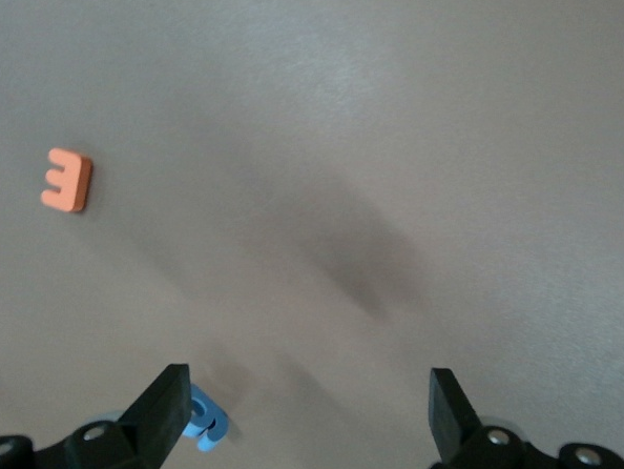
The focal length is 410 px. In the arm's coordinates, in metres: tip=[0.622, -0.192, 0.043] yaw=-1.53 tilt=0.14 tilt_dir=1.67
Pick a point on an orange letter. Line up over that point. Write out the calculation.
Orange letter: at (73, 180)
Going straight down, the gripper lands at: (330, 342)
Offset right in the picture ≈ -0.138 m
Offset up in the picture ≈ 0.088 m
Picture right, in the arm's axes = (cos(yaw), sin(yaw)) = (cos(-1.53), sin(-1.53)) = (0.041, -0.999)
Picture up, in the arm's axes = (-sin(yaw), cos(yaw)) = (0.999, 0.041)
Move = offset right × picture right + offset up × picture up = -0.138 × (0.041, -0.999) + 0.088 × (0.999, 0.041) = (0.082, 0.141) m
Target = tip + move = (0.622, -0.192) + (0.082, 0.141) = (0.704, -0.051) m
Length of the move = √(0.082² + 0.141²) = 0.163 m
Lined up before moving (within 0.02 m)? 0.163 ≥ 0.02, so no
